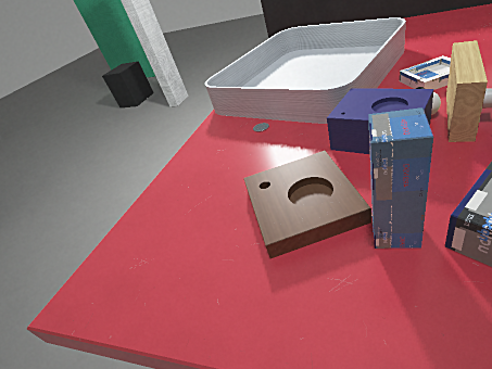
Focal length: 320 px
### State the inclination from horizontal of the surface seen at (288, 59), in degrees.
2

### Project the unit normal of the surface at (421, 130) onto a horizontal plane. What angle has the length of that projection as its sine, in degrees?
1

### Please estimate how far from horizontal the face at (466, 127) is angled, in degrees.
90

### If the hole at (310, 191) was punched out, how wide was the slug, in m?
0.05

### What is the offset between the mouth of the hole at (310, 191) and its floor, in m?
0.01

